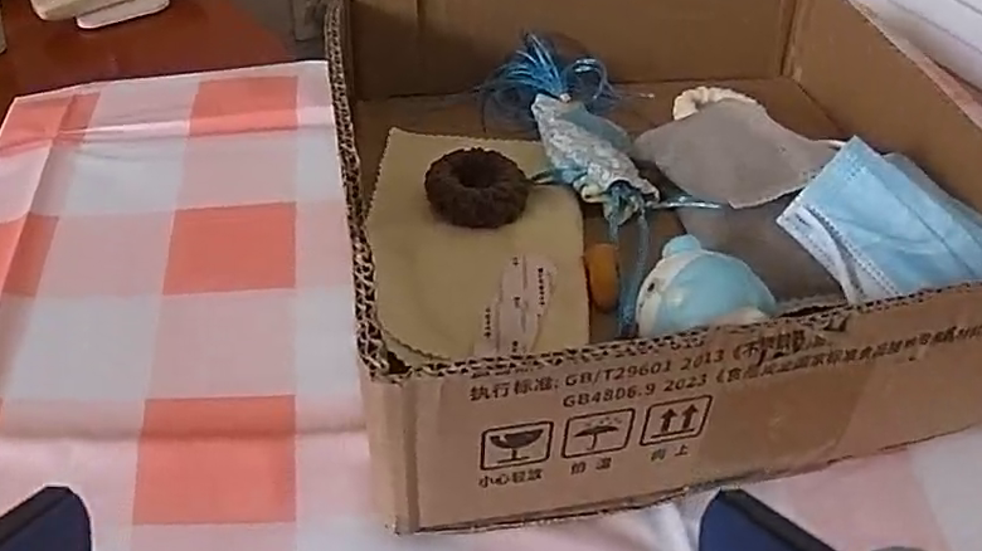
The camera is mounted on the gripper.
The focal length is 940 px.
From the camera's viewpoint, on which side of the blue tassel is the blue plush located: right or left? Answer: right
Suppose the image is rotated 180 degrees. Which of the blue tassel or the brown scrunchie would end up nearer the bottom edge? Answer: the blue tassel
The arm sets a ruler down so it separates the blue plush from the blue tassel. Which side of the ruler is the blue tassel on in the image, right or left? Answer: left
Which side of the photo, top or bottom, should a crop start from so that the blue plush disappears before the brown scrunchie? Answer: bottom
If the camera may only move in a straight line, which of the blue tassel or the blue plush is the shorter trip to bump? Answer: the blue plush
Sweeping a ruler's edge top-to-bottom across the picture, which object does it meet first, the blue plush or the blue tassel? Answer: the blue tassel
